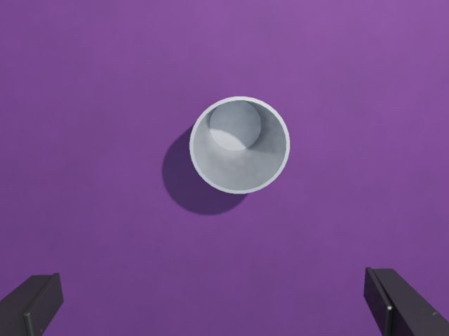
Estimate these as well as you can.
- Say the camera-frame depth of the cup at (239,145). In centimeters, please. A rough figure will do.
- I'd estimate 49 centimeters.
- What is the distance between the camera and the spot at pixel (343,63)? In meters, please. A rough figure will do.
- The spot at pixel (343,63) sits about 0.47 meters away.
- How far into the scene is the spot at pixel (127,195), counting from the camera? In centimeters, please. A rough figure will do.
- The depth is 50 centimeters.
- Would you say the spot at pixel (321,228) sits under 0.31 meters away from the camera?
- no
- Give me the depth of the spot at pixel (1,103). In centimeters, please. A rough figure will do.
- Depth: 47 centimeters.
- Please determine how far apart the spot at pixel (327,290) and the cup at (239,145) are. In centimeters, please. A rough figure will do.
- ~22 centimeters
